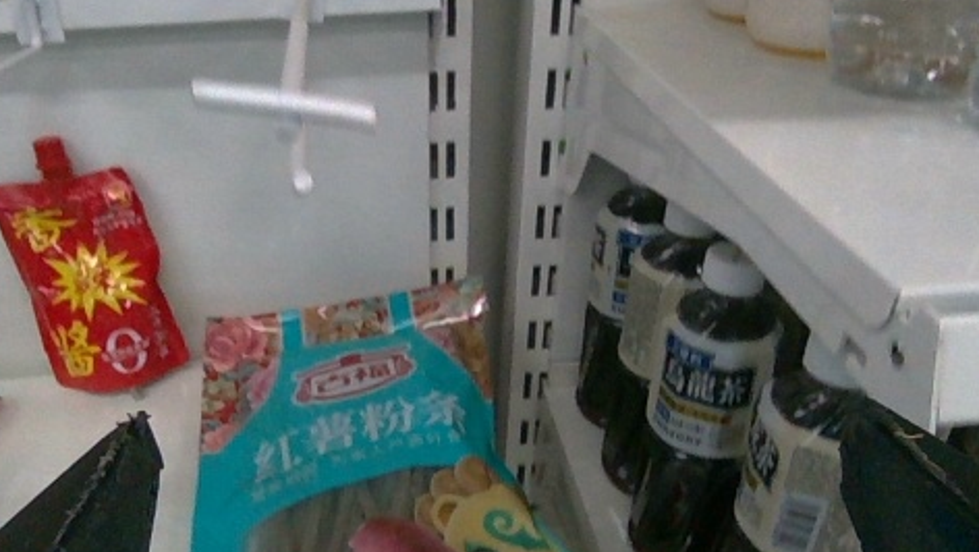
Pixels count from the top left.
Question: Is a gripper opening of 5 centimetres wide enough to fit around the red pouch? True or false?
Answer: false

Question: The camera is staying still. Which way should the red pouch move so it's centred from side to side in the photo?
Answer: right

